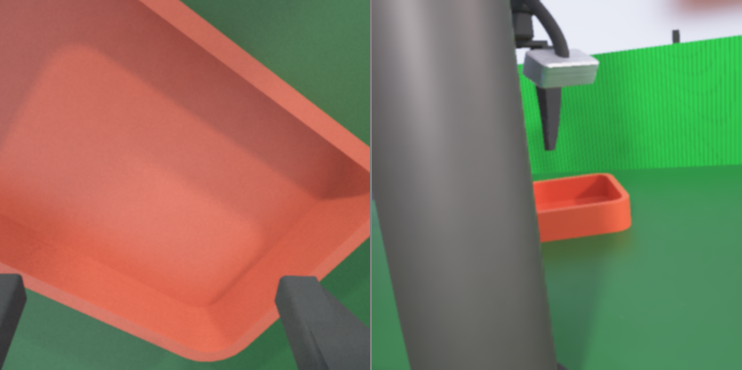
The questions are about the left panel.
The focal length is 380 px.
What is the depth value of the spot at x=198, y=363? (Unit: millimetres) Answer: Roughly 253 mm.
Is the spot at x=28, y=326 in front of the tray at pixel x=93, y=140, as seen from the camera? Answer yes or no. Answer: no
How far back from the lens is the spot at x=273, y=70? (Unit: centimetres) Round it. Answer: Its depth is about 17 cm.
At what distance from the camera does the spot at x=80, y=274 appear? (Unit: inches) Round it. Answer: Somewhere near 7 in.
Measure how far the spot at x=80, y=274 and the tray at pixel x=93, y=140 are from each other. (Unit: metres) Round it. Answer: Close to 0.07 m.
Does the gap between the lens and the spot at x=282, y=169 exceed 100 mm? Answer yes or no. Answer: yes
